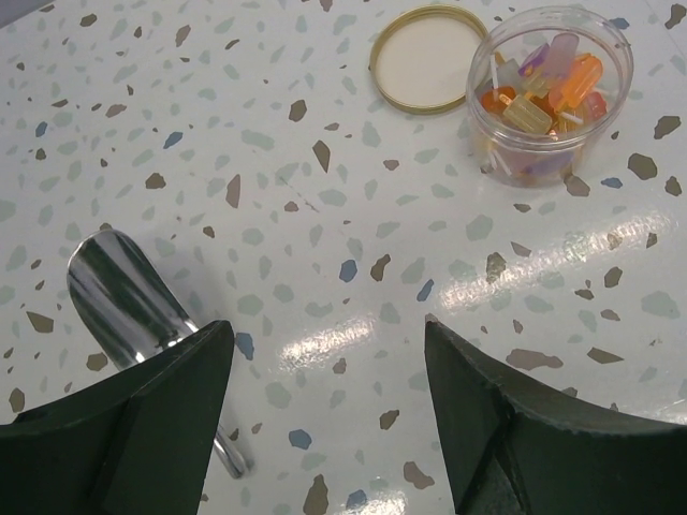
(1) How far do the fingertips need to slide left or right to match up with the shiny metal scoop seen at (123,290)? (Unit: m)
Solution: Left by 0.134 metres
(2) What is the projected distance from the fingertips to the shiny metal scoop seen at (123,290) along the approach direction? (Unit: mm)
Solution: 82 millimetres
